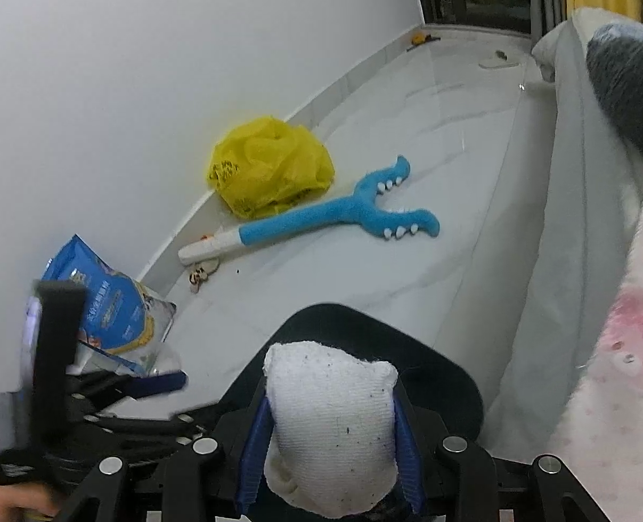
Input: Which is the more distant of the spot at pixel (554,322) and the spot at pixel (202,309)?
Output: That's the spot at pixel (202,309).
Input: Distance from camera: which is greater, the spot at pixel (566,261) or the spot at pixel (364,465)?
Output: It's the spot at pixel (566,261).
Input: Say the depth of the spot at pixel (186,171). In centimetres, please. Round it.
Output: The spot at pixel (186,171) sits about 82 centimeters away.
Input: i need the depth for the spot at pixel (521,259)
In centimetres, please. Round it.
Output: The depth is 58 centimeters.
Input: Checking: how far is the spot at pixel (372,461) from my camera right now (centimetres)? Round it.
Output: It's about 9 centimeters away.
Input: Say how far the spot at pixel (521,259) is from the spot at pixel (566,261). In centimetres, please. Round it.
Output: Roughly 44 centimeters in a straight line.
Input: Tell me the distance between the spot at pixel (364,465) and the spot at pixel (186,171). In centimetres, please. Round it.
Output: About 88 centimeters, straight-line.
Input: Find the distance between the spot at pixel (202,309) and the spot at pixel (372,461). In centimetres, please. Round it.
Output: That's roughly 75 centimeters.
